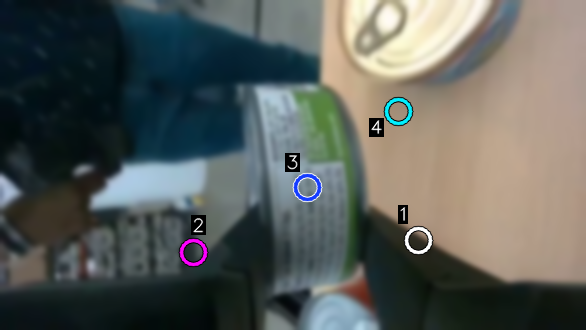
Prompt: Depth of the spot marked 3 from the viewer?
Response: About 86mm.

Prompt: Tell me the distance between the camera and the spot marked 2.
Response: Close to 3219mm.

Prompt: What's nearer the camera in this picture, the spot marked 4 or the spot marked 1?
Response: I'd say the spot marked 1.

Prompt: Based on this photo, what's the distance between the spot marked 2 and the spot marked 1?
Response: Roughly 3463mm.

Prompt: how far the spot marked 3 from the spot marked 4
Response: My estimate is 142mm.

